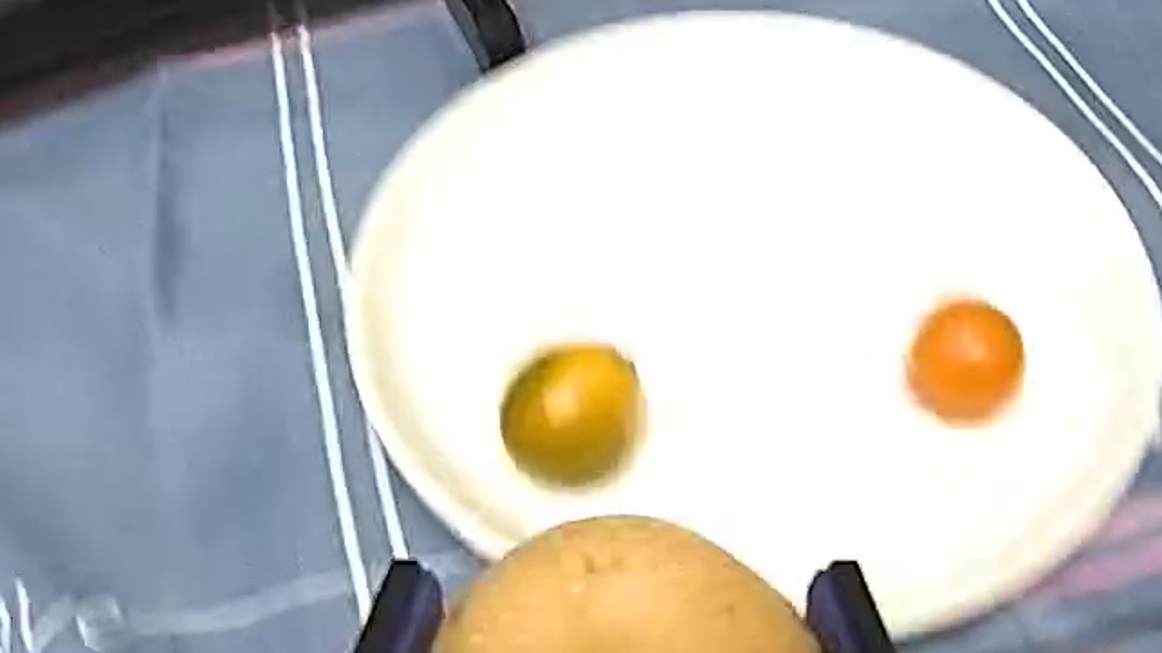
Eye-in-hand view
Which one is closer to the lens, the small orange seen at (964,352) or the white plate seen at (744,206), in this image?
the small orange
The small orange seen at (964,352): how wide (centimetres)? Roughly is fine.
3 centimetres
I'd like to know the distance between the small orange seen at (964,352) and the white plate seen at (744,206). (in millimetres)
108 millimetres
